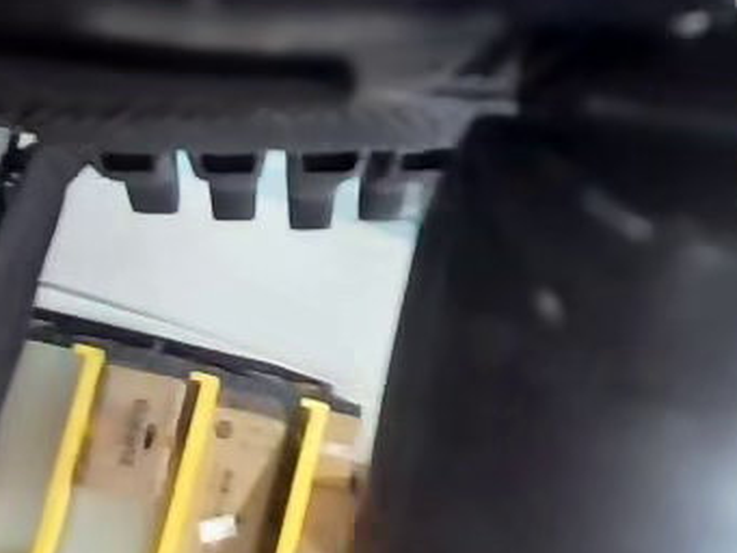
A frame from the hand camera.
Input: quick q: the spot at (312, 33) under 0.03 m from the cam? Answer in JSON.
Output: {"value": false}
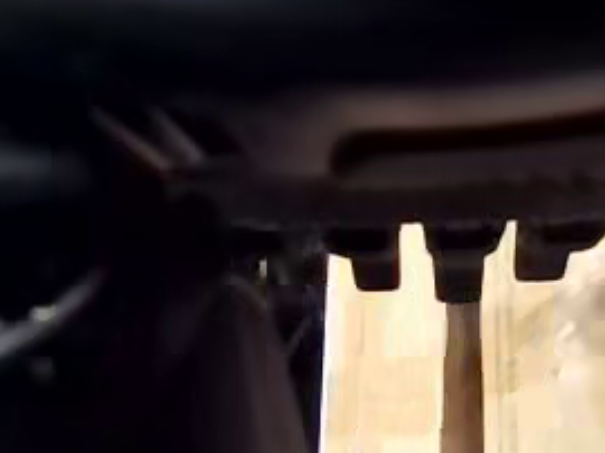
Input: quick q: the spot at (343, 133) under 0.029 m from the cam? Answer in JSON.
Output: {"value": false}
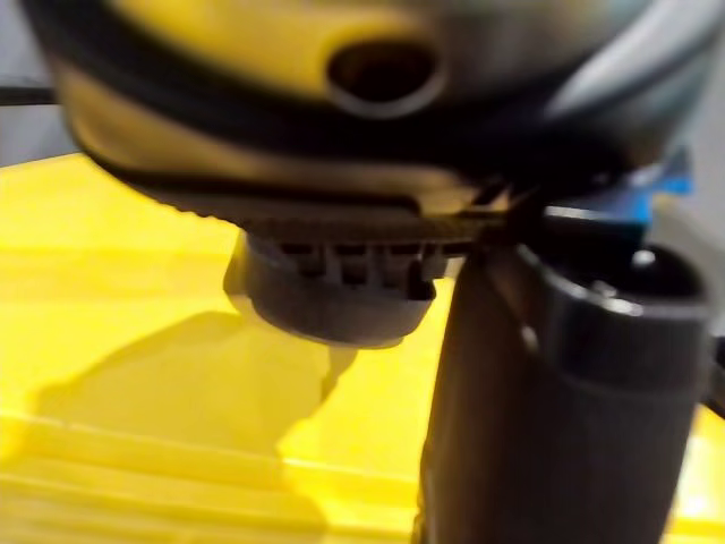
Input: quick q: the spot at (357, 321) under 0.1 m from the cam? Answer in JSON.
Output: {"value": false}
